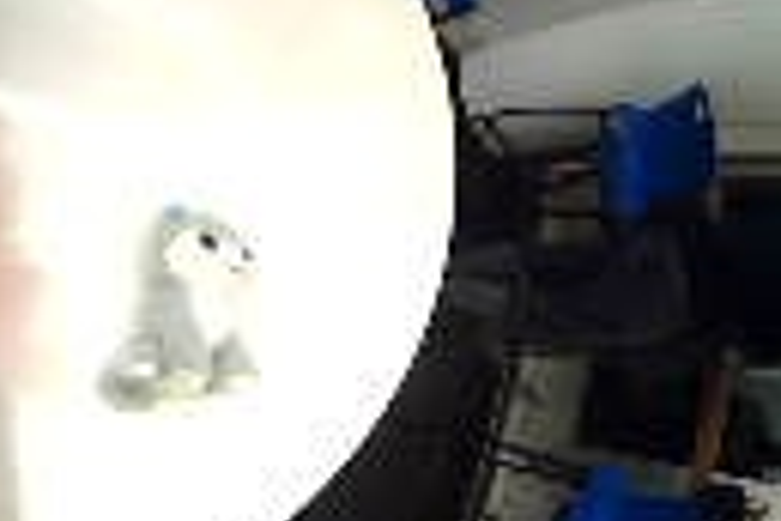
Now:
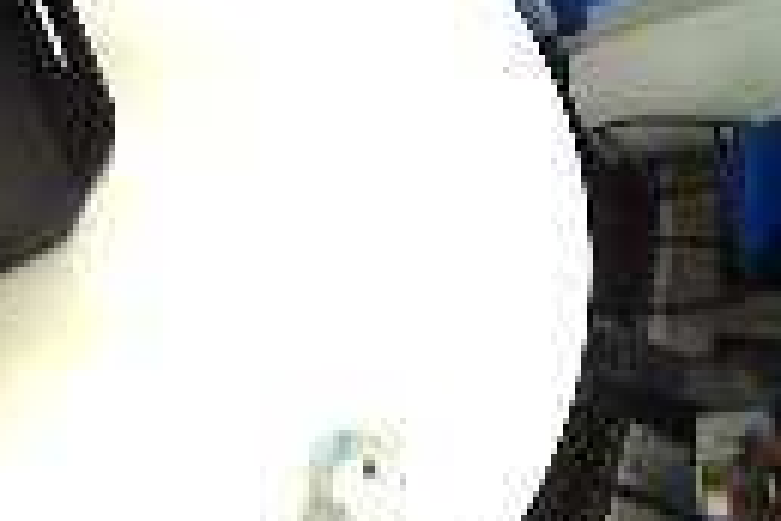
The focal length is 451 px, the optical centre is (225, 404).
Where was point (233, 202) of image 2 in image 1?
[86, 3]
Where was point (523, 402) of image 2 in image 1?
[388, 260]
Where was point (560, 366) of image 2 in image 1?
[425, 237]
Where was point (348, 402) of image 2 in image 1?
[190, 201]
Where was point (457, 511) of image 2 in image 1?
[321, 359]
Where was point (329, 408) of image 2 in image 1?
[170, 202]
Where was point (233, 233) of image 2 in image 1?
[81, 25]
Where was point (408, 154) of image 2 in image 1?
[264, 7]
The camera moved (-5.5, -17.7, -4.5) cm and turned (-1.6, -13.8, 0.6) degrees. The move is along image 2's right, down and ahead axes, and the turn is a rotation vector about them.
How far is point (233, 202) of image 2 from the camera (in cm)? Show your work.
Match in image 1: (86, 3)
Lens distortion: too large to triangulate
Depth by eye ≈ 33.7 cm
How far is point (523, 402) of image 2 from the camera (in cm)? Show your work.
Match in image 1: (388, 260)
Lens distortion: too large to triangulate
Depth by eye ≈ 46.9 cm
